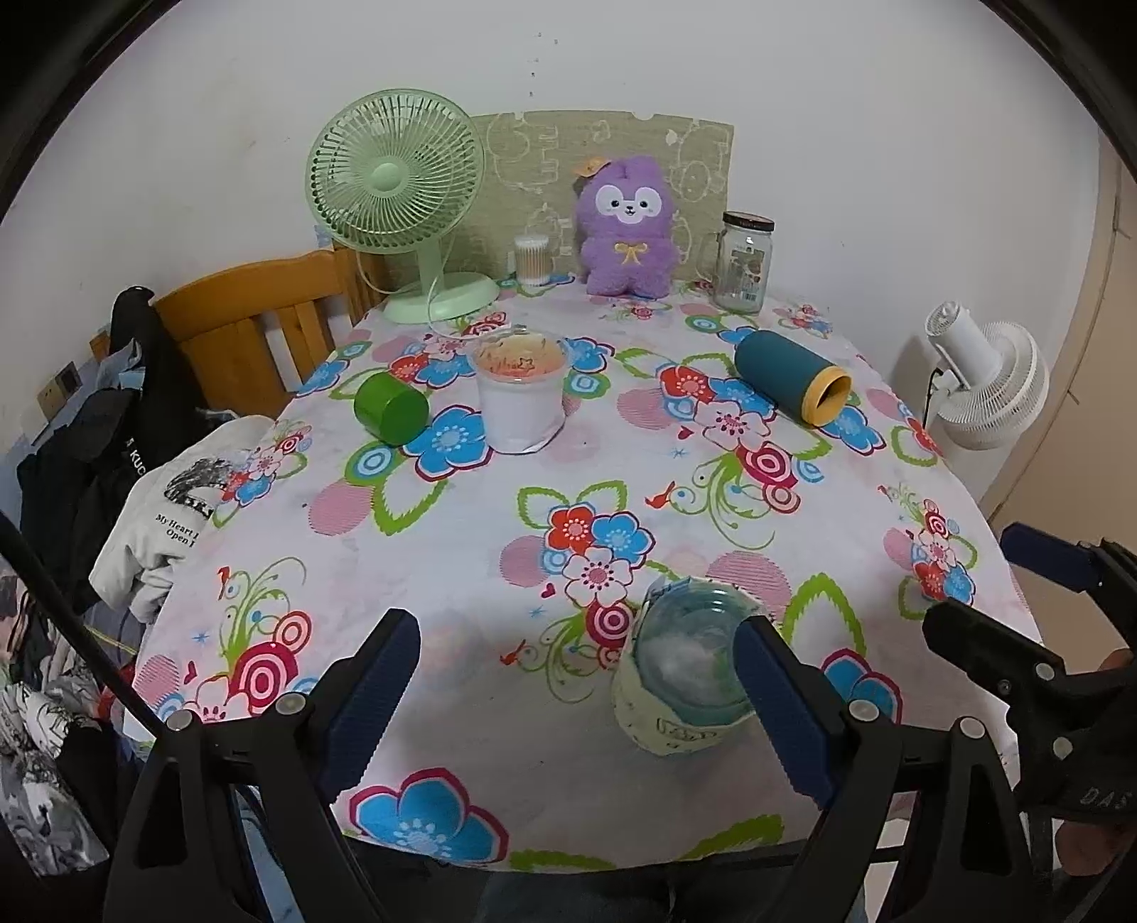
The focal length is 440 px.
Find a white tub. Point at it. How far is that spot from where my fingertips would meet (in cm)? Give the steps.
Where the fingertips would meet: at (572, 609), depth ~ 13.1 cm
White tub: at (519, 402), depth ~ 29.8 cm
Ahead = object depth - fingertip depth = 29.8 - 13.1 = 16.7 cm
Right of the fingertips ~ -3.7 cm
Down from the fingertips ~ -10.0 cm
Straight-line distance = sqrt(ahead**2 + right**2 + down**2) = sqrt(16.7**2 + (-3.7)**2 + (-10.0)**2) = 19.8 cm
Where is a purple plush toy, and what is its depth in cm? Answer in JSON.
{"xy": [626, 228], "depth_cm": 51.1}
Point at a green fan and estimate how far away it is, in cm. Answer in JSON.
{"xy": [399, 206], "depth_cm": 38.8}
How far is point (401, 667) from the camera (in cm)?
9.7
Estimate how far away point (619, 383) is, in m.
0.404
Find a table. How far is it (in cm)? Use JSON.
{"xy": [441, 569], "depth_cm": 26.2}
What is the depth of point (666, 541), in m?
0.274
